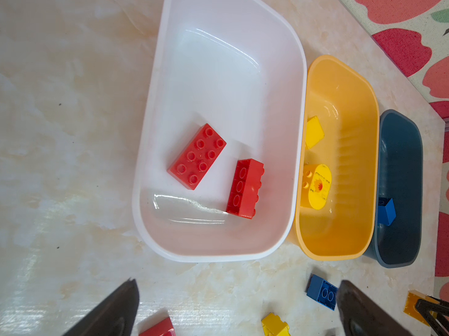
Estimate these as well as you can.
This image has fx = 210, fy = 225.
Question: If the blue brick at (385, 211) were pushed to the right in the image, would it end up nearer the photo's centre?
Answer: no

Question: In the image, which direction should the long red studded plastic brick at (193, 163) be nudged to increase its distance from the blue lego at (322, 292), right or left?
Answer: left

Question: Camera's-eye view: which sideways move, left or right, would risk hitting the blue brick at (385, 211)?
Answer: right

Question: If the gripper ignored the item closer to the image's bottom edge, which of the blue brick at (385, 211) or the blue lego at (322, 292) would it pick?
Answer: the blue brick

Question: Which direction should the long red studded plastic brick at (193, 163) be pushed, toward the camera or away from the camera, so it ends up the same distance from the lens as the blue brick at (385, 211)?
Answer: away from the camera

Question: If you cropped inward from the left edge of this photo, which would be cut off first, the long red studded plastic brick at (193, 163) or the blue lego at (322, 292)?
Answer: the long red studded plastic brick

